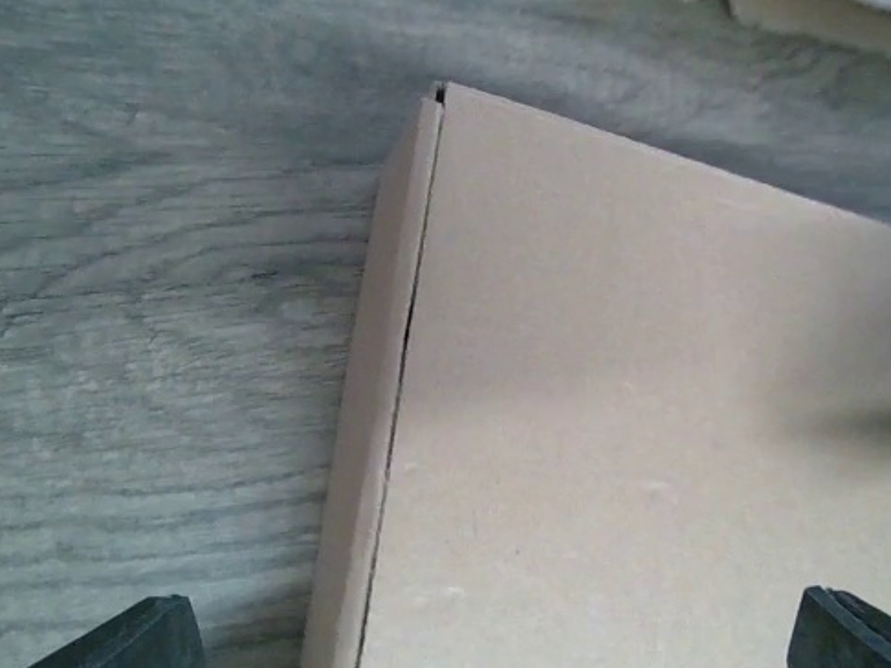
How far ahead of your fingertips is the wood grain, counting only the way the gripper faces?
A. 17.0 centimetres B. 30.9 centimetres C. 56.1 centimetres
A.
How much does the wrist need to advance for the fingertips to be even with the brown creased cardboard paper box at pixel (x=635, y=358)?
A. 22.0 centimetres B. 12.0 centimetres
B.
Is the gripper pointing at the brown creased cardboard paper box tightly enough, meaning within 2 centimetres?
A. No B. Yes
A.
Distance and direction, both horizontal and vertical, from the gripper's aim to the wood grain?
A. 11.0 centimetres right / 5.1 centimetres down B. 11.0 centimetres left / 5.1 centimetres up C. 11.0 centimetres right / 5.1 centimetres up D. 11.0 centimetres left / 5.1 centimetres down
B.
